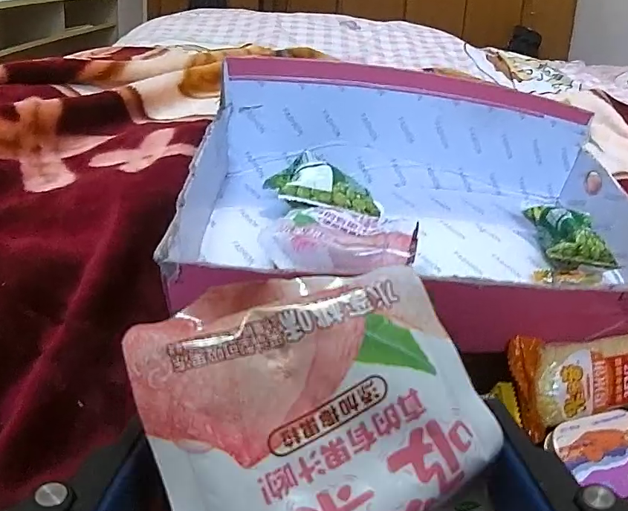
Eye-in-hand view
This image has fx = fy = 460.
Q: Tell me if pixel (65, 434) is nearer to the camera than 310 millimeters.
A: Yes
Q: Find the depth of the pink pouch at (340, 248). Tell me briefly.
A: 202 millimeters, roughly.
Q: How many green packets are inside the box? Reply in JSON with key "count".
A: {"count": 2}
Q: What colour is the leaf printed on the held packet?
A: Green
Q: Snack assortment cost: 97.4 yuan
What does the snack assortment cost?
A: The snack assortment costs 97.4 yuan.
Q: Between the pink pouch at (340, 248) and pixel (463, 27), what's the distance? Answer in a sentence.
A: It's about 2921 millimeters.
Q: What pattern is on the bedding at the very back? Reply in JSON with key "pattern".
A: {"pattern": "checked"}
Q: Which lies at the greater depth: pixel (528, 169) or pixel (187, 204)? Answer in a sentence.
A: Pixel (528, 169) is farther.
